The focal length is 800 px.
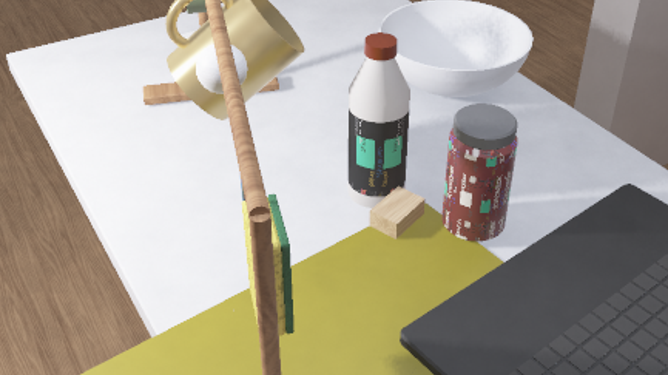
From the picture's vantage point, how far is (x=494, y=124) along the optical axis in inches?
27.48

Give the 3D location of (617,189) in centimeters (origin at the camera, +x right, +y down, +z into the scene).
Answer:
(28.8, 0.1, 80.4)

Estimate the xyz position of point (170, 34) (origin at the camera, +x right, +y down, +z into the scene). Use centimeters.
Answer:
(-14.7, -13.7, 71.7)

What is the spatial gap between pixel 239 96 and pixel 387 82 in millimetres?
231

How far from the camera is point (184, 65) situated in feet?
2.367

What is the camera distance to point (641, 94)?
179.5 centimetres

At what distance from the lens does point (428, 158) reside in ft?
2.857

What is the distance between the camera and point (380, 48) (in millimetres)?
708

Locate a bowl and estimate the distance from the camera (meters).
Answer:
[457, 45], 1.040 meters

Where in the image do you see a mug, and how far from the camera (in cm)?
(242, 34), 70.2 cm

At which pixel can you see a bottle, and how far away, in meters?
[378,124], 0.741 meters

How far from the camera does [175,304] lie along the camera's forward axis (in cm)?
70.7

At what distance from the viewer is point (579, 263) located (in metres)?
0.720

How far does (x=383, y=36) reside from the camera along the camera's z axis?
0.725 meters
